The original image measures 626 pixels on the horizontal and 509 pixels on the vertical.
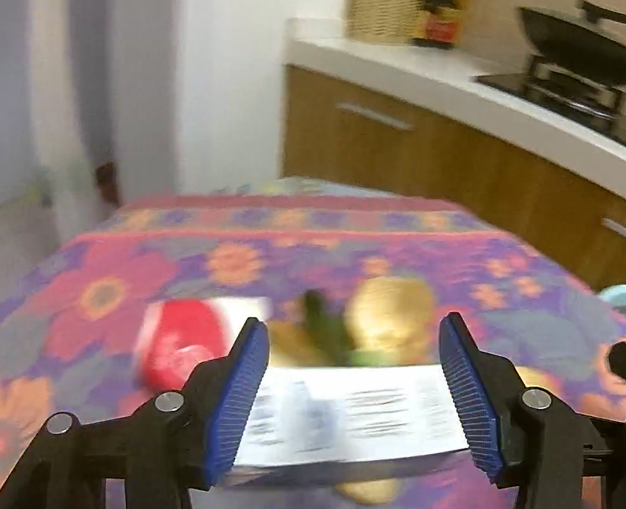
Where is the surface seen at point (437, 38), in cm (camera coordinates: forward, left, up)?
(86.4, -31.1, 55.6)

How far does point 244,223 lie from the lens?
0.375 m

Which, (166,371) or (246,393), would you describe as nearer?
(246,393)

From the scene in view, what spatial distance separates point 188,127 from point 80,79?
1.205ft

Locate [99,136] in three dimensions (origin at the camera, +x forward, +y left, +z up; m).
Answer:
(0.827, 0.531, 0.274)

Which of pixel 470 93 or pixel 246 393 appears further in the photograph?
pixel 470 93

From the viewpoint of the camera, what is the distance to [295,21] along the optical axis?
0.648 m

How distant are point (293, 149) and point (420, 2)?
475 mm

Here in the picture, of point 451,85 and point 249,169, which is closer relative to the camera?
point 451,85

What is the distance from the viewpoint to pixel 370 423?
181 millimetres

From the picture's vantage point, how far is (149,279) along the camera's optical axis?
12.06 inches

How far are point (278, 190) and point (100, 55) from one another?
2.130 feet

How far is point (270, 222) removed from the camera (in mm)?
380

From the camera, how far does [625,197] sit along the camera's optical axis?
0.395m

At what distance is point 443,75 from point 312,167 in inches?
13.11

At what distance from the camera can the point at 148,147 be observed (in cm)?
70.1

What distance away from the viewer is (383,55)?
630 millimetres
